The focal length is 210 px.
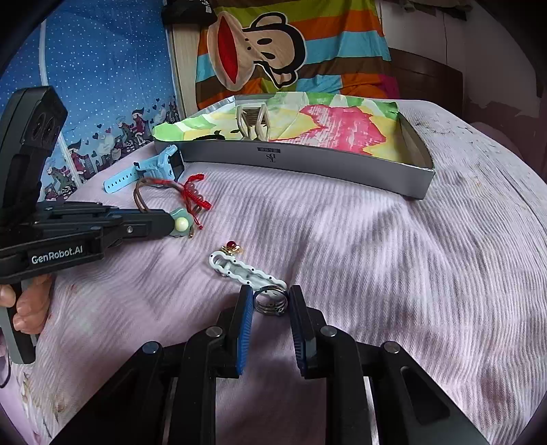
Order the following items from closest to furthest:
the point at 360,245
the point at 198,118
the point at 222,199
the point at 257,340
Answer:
the point at 257,340 < the point at 360,245 < the point at 222,199 < the point at 198,118

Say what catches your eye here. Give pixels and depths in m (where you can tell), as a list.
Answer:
- small red-stone earring (231, 245): 0.146 m
- silver ring (270, 303)
- white clip (243, 272): 0.135 m

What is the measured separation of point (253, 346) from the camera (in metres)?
0.101

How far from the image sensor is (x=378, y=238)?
0.128 metres

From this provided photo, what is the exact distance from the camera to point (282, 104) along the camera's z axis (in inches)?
13.61

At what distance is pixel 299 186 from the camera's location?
6.88 inches

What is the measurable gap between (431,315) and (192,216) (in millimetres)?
181

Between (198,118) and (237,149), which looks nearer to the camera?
(237,149)

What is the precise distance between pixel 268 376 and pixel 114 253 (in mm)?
146

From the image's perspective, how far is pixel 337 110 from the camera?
308 millimetres

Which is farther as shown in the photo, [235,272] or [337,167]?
[337,167]

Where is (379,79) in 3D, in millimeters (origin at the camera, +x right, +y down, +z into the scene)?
(674, -969, 877)

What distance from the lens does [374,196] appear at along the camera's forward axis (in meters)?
0.162

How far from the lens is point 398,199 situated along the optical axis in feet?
0.538

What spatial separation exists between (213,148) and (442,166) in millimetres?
270

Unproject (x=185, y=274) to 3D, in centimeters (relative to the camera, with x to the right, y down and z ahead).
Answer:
(-5.8, 2.4, 13.5)

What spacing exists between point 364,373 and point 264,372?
0.050 meters

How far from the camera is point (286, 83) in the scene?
1.027 metres
